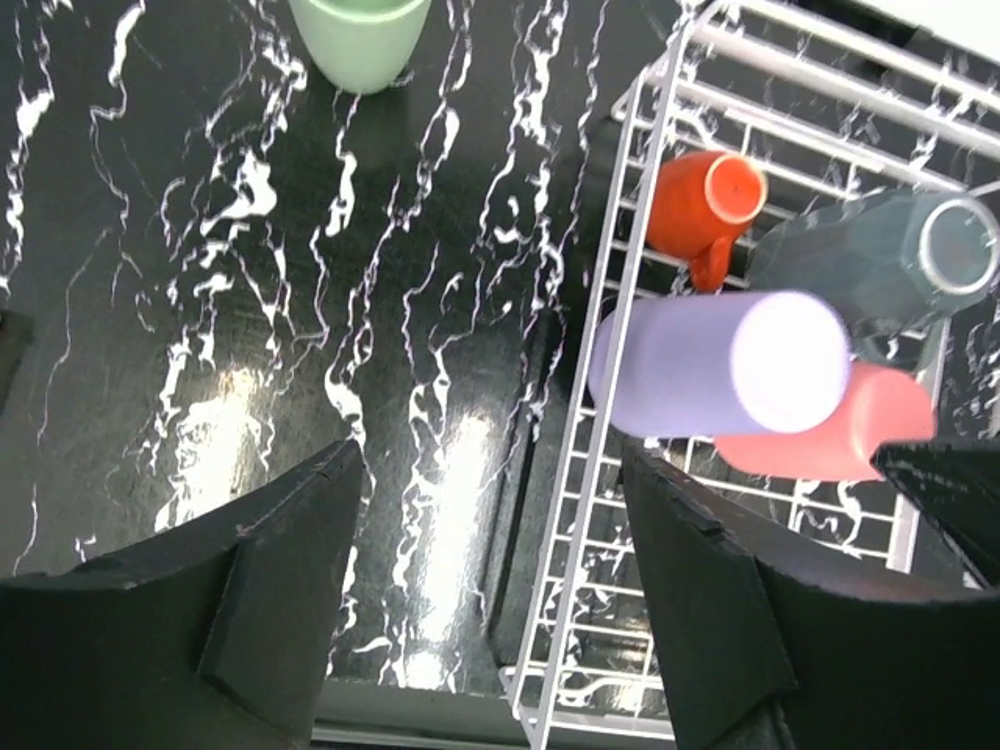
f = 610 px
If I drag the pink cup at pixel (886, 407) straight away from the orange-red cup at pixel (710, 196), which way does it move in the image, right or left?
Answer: right
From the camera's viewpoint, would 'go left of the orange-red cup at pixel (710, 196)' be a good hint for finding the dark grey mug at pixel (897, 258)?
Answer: no
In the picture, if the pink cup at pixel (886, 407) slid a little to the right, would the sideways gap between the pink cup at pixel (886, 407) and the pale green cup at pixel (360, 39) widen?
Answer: yes
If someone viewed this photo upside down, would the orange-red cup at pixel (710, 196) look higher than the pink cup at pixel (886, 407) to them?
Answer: no
